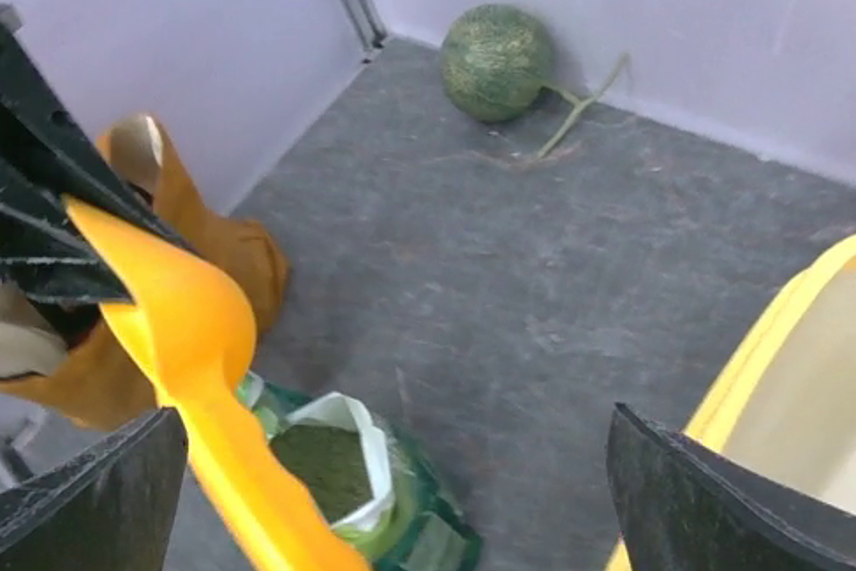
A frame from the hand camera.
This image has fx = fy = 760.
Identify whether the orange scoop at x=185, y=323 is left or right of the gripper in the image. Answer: left
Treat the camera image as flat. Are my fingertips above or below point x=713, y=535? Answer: above
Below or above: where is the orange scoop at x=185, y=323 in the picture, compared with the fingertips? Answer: above
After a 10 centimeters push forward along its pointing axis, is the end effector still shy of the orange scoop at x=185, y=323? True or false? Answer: false
